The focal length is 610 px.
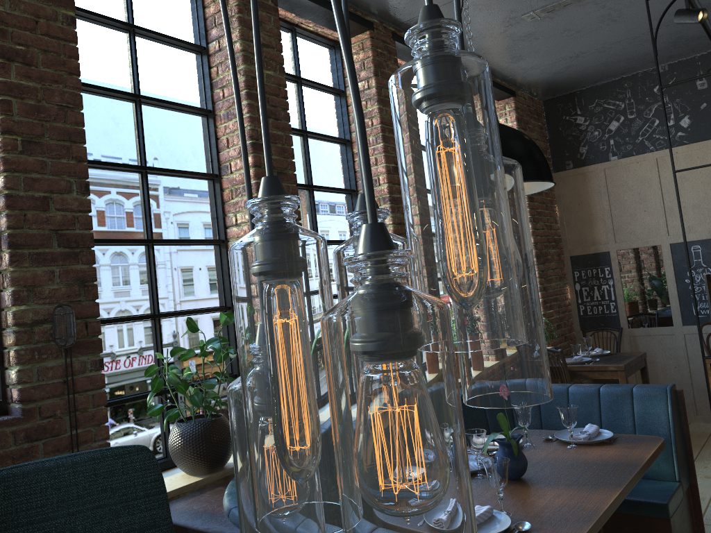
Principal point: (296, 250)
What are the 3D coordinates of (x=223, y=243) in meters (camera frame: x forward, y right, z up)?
(3.13, -0.38, 0.04)

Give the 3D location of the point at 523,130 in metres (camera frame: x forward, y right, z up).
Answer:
(5.92, 2.19, 1.16)

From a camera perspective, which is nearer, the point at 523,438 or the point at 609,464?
the point at 609,464

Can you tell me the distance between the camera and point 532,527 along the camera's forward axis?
2034 mm

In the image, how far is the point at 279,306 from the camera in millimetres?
442

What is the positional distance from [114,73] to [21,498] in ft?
6.08

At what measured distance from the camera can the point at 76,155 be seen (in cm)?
229

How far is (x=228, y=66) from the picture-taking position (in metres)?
3.12

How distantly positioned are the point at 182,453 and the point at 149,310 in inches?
25.8

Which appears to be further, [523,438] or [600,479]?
[523,438]

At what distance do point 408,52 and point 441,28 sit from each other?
426 centimetres

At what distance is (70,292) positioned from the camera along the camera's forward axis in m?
2.20

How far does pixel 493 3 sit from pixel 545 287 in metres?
2.83

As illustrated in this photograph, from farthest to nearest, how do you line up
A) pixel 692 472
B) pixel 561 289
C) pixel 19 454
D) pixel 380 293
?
pixel 561 289, pixel 692 472, pixel 19 454, pixel 380 293

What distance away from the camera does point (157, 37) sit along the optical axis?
301cm

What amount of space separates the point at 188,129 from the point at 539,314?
2.76 meters

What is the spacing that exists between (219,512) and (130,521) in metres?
0.37

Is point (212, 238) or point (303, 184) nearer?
point (212, 238)

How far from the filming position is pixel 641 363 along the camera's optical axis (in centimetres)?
517

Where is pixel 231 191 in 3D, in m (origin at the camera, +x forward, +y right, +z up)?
(3.12, -0.34, 0.30)

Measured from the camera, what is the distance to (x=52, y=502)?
71.0 inches

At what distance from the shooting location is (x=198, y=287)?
3013mm

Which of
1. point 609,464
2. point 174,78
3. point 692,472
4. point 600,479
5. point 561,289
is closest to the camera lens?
point 600,479
